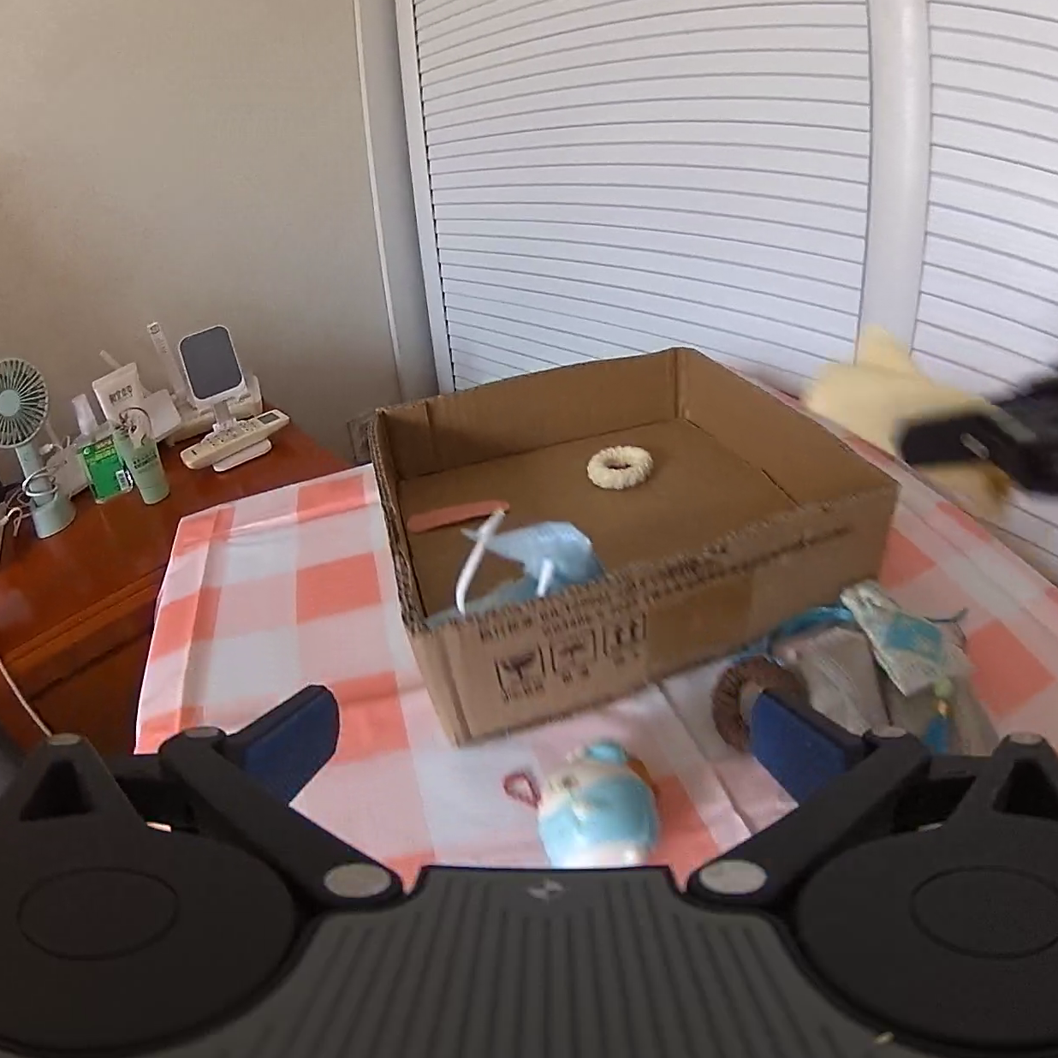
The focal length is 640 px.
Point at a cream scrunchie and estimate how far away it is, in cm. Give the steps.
Position in the image: (621, 466)
Endpoints: (587, 468), (651, 468)
Span in pixels = 651 - 587 = 64 px
True span ≈ 4.4 cm
Distance from the camera = focal length · true span / span in pixels = 640 · 4.4 / 64 = 44.0 cm
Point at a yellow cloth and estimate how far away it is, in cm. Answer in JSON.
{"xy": [877, 393], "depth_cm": 20.9}
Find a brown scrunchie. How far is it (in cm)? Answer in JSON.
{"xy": [758, 671], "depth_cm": 27.3}
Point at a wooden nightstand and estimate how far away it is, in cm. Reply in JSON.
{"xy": [69, 602], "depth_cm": 48.7}
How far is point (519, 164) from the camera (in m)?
0.733
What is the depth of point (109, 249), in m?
0.663
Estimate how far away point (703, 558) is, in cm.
26.9
